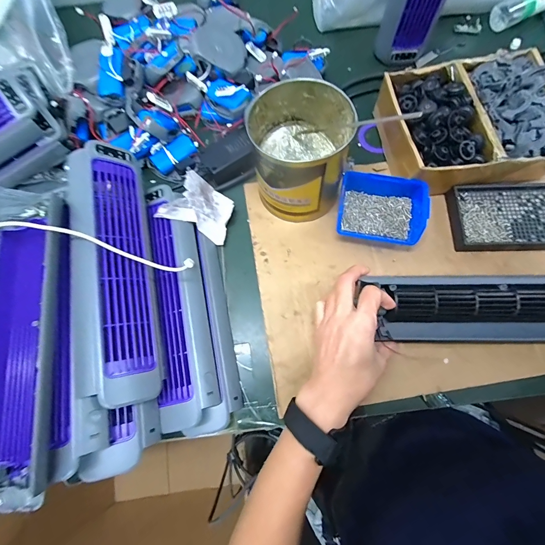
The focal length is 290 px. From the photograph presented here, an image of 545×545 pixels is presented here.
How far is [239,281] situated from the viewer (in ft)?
1.32

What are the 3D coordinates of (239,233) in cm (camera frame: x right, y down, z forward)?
(-4.8, -5.6, 41.8)

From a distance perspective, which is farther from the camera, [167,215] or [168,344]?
[167,215]

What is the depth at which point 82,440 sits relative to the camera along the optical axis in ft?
0.86

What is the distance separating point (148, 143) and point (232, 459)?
51.5 centimetres

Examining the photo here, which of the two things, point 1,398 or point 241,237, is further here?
point 241,237

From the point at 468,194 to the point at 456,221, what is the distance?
4.8cm

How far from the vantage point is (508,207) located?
1.313 feet

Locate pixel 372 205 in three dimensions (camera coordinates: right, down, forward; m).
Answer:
(0.141, -0.094, 0.410)

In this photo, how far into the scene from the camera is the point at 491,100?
1.252 ft

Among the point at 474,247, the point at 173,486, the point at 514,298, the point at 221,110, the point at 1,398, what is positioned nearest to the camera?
the point at 1,398

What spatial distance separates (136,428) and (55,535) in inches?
29.49

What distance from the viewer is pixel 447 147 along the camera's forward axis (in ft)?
1.23

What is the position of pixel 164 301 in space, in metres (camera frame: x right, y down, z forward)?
(-0.124, 0.034, 0.334)

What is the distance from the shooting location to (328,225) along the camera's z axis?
416 mm

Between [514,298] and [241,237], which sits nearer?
[514,298]

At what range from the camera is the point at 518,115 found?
1.236 feet

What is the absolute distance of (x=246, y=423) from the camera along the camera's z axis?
1.139 feet

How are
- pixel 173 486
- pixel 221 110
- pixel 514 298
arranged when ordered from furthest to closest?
pixel 173 486, pixel 221 110, pixel 514 298

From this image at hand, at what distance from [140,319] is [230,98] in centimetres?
33.5

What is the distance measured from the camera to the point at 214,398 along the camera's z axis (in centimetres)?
32.2

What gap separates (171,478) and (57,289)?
882 mm

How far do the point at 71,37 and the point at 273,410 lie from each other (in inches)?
25.87
